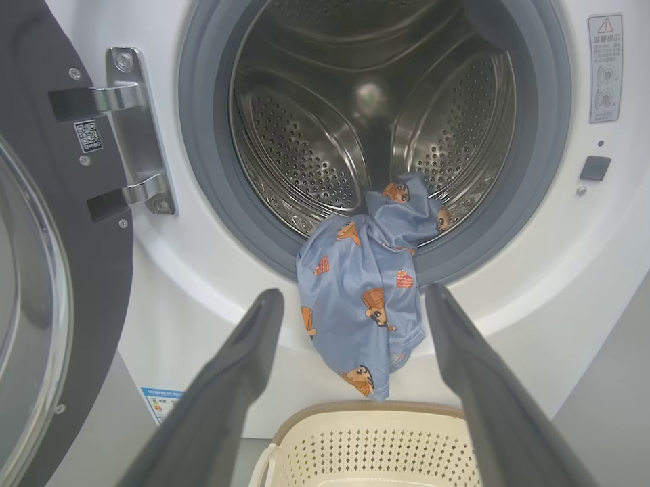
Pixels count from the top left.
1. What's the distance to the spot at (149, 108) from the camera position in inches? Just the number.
11.5
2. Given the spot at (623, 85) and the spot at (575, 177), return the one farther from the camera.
spot at (575, 177)
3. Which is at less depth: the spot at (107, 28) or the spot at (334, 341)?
spot at (107, 28)
